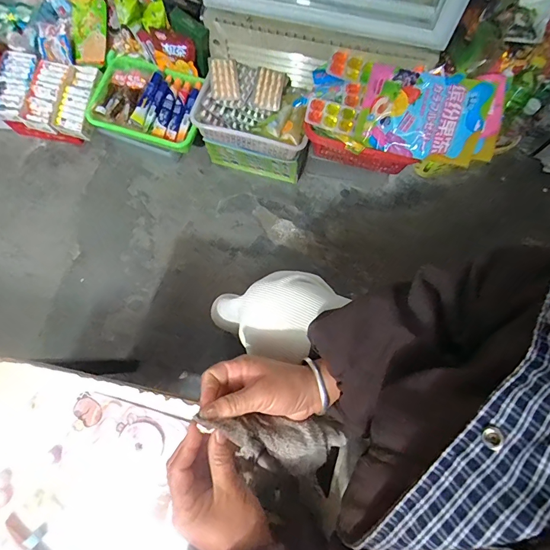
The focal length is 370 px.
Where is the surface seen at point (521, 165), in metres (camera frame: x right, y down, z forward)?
(0.610, -0.270, 0.925)

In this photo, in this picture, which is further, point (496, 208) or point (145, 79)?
point (496, 208)

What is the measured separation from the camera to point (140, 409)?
45.7 cm

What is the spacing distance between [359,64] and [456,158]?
27.7 cm

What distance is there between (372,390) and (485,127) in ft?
2.060

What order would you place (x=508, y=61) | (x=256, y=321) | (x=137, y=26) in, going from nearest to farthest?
(x=256, y=321)
(x=508, y=61)
(x=137, y=26)

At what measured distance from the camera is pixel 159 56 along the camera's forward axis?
2.961 ft

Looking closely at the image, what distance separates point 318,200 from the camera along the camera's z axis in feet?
3.144

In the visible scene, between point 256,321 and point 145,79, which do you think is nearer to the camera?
point 256,321

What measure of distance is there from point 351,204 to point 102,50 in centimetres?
72.7

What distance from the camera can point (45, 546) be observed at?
42.7 centimetres

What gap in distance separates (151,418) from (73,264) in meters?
0.646

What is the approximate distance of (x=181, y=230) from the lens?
38.35 inches

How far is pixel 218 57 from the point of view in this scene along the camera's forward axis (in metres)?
0.879

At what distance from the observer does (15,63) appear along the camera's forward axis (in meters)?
0.927

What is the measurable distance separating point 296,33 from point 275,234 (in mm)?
444

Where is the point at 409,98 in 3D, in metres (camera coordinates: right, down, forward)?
(0.270, -0.354, 0.748)

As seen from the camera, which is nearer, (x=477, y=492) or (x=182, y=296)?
(x=477, y=492)

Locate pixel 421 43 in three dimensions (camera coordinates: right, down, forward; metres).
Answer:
(0.287, -0.453, 0.733)

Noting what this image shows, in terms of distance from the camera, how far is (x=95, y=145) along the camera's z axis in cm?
102.4

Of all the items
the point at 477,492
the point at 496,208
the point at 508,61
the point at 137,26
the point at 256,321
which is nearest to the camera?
the point at 477,492

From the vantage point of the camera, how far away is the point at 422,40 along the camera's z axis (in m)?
0.731

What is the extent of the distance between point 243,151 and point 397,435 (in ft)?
2.570
